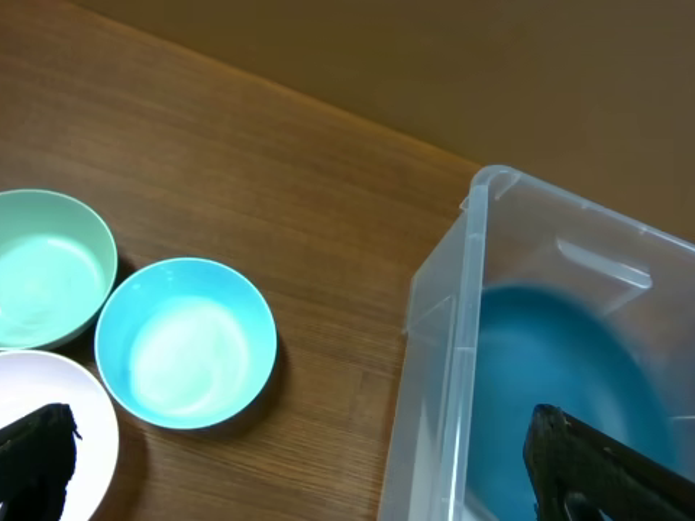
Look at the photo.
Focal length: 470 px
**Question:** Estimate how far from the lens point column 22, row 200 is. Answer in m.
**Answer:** Estimated at 0.322 metres.

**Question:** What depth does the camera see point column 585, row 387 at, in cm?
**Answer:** About 41.6 centimetres.

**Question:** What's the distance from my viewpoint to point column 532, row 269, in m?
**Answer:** It's roughly 0.420 metres from the lens.

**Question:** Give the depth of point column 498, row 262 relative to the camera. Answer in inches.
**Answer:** Looks like 16.7 inches.

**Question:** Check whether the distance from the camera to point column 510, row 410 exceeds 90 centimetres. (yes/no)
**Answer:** No

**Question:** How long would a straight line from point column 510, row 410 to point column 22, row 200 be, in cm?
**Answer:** They're about 41.6 centimetres apart.

